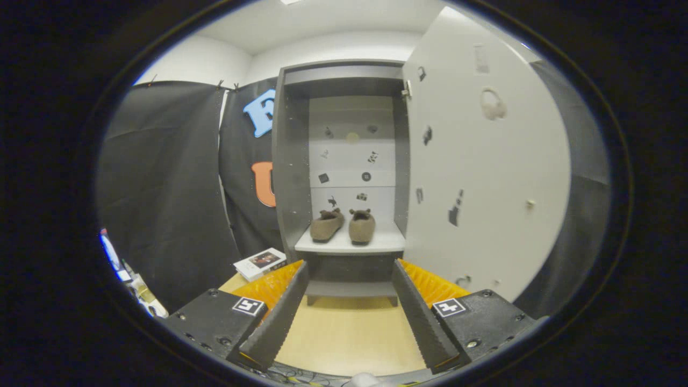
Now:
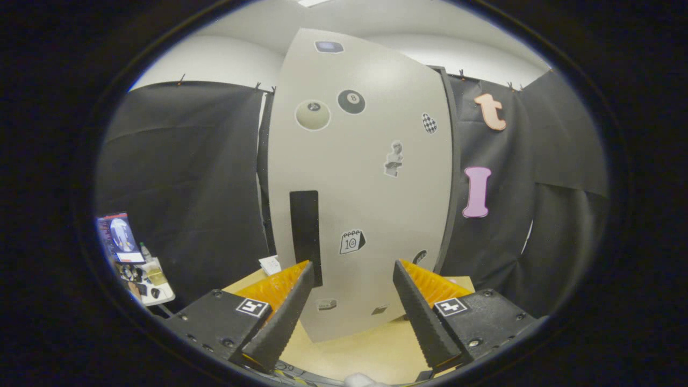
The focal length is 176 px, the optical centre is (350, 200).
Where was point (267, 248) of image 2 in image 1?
[237, 251]
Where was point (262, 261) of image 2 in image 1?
[237, 265]
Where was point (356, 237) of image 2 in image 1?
moved
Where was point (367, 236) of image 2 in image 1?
moved
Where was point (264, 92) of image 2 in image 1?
[226, 90]
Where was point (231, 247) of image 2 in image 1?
[203, 254]
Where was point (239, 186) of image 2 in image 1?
[202, 188]
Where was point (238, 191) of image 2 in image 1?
[202, 194]
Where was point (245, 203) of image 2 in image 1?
[210, 207]
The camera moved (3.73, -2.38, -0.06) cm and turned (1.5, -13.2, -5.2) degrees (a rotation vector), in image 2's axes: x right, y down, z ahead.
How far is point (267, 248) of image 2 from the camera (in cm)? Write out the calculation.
Same point in image 1: (237, 251)
Lens distortion: too large to triangulate
Depth by eye ≈ 119.0 cm
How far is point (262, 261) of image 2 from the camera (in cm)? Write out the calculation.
Same point in image 1: (237, 265)
Lens distortion: too large to triangulate
Depth by eye ≈ 75.3 cm
